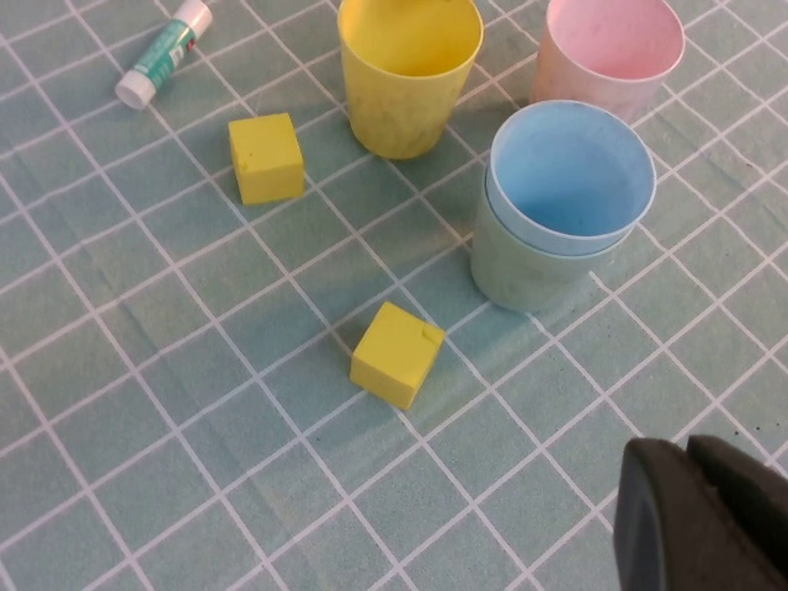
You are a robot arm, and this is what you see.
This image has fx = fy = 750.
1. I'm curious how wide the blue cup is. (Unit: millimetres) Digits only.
77
